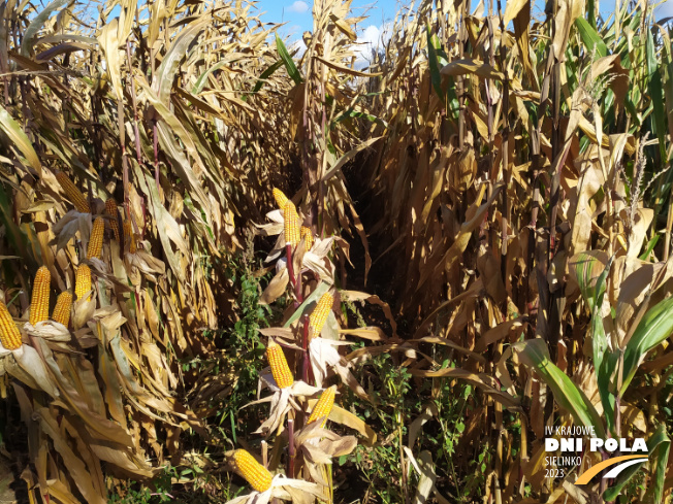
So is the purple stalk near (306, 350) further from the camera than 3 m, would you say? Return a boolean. False
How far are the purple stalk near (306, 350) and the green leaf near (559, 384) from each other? 0.70 m.
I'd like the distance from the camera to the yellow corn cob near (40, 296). 1.87 m.
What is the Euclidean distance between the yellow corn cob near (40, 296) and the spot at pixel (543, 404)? 1.51 m.
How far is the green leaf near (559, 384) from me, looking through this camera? 1.73 m.
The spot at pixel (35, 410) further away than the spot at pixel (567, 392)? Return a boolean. True
